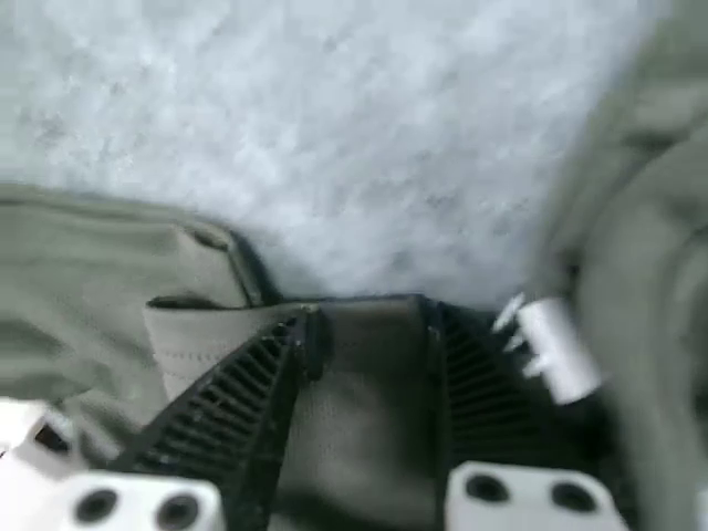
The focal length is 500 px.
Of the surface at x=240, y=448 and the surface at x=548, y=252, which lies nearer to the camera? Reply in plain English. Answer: Measured from the camera, the closer of the surface at x=240, y=448 and the surface at x=548, y=252 is the surface at x=240, y=448.
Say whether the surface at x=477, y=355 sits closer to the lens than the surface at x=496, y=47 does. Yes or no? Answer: no
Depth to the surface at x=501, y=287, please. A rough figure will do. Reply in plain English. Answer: Along the camera's viewing axis, the surface at x=501, y=287 is 12cm out.
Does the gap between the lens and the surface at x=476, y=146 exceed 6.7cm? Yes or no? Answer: yes
